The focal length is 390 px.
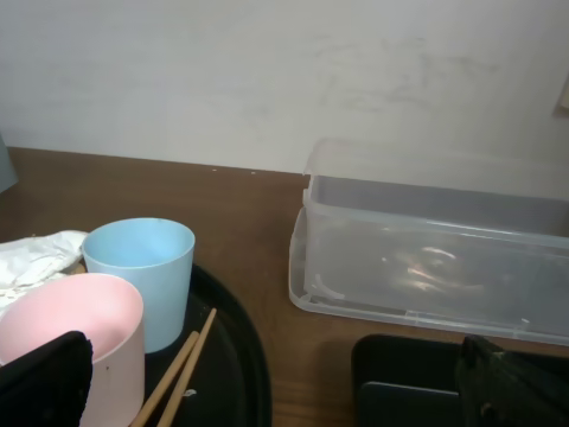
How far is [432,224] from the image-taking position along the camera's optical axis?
29.5 cm

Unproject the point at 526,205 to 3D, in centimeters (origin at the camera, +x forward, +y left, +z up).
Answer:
(45.7, -28.4, 0.9)

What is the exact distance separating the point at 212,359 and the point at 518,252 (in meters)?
0.250

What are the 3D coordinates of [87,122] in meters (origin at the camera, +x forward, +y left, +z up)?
(0.620, 0.326, 0.150)

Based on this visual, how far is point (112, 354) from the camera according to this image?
0.194 metres

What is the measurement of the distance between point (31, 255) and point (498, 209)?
49.0cm

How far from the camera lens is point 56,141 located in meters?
0.640

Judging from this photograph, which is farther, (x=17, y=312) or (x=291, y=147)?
(x=291, y=147)

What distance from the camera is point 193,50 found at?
559 mm

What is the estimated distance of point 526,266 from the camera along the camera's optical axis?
0.308 meters

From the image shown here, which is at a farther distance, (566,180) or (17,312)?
(566,180)

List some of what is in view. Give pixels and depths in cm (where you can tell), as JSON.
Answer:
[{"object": "pink cup", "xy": [74, 326]}, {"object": "blue cup", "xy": [139, 279], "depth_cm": 25.0}, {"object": "tub", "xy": [465, 248], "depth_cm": 30.4}, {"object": "chopsticks", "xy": [189, 369], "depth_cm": 28.4}]

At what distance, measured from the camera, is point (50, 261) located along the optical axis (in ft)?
0.992

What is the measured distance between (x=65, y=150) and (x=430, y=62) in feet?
1.969

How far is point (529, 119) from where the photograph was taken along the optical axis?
0.573 metres

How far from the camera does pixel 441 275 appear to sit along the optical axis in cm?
32.1

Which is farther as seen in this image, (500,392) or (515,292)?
(515,292)

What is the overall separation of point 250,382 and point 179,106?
0.457 metres
